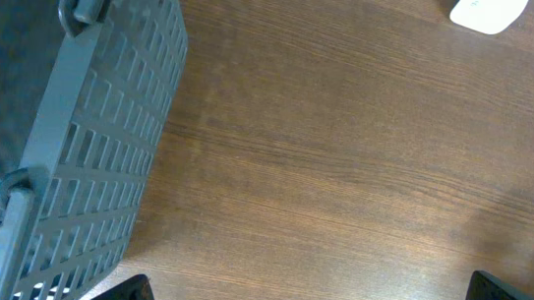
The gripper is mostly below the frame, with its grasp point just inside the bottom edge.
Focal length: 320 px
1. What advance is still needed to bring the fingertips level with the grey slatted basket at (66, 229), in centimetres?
12.5 cm
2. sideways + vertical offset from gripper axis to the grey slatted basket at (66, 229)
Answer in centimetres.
Left 18.5 cm and down 6.7 cm
